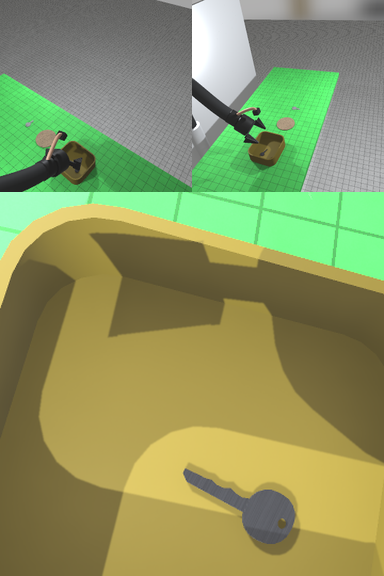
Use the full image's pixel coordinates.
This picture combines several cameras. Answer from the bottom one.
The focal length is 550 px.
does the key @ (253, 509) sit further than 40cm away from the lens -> no
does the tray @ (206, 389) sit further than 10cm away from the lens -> yes
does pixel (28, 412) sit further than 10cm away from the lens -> yes
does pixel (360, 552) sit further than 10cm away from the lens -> yes
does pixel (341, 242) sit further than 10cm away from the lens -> yes
